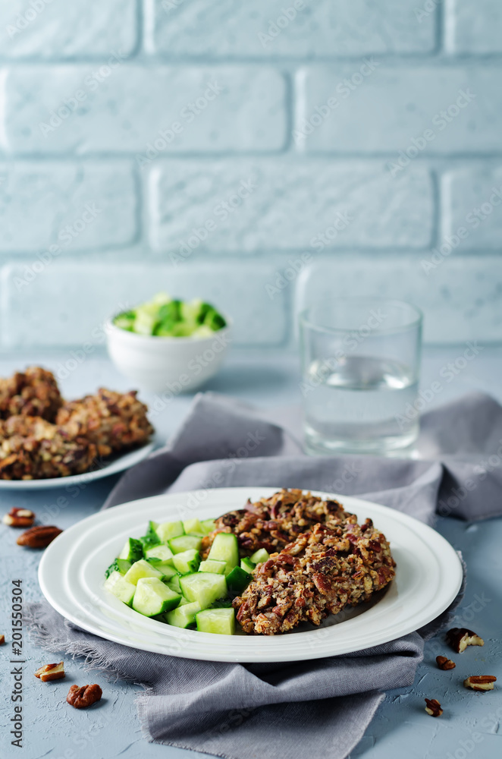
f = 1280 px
Input: How far do you reckon the white bowl @ (167, 357) is from the round dinner plate @ (305, 642)?
[a] 176.6cm
[b] 24.0cm
[c] 46.7cm
[d] 90.8cm
Output: c
Input: From the camera, how far is the white bowl @ (167, 357)?
[a] 110.3cm
[b] 53.1cm
Output: a
Input: What is the depth value of the drinking glass @ (360, 375)?
[a] 143.5cm
[b] 216.4cm
[c] 326.4cm
[d] 95.2cm
Output: d
Input: Work out how far the green cucumber piece @ (154, 596) is from the camera's viewpoint.
[a] 35.9cm
[b] 140.5cm
[c] 71.1cm
Output: c
Input: I'm wondering how far the drinking glass @ (360, 375) is from the green cucumber piece @ (154, 596).
[a] 19.3cm
[b] 30.3cm
[c] 12.3cm
Output: b
Input: Compare the depth of the round dinner plate @ (305, 642) and the point at (363, 22); which is closer to the camera?
[a] the round dinner plate @ (305, 642)
[b] the point at (363, 22)
Output: a
Input: From where this photo was taken, how far away is the point at (326, 362)?
[a] 95.6cm
[b] 45.8cm
[c] 66.2cm
Output: a
